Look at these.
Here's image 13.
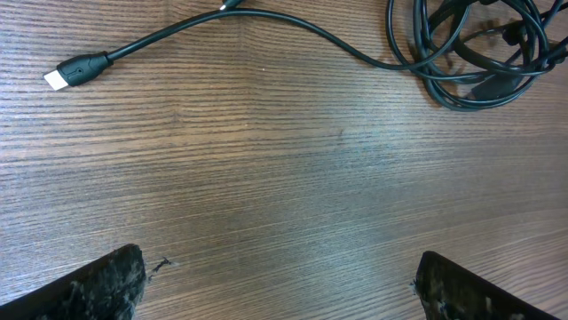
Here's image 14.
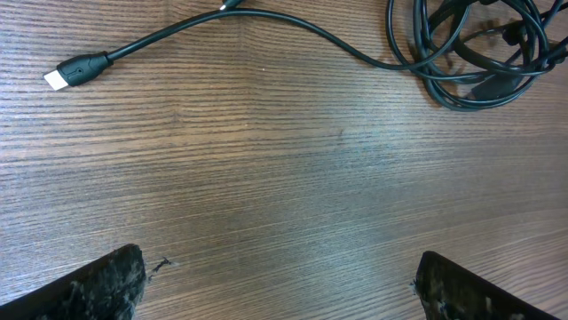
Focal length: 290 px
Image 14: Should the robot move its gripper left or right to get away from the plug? Right
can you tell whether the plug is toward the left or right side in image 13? Left
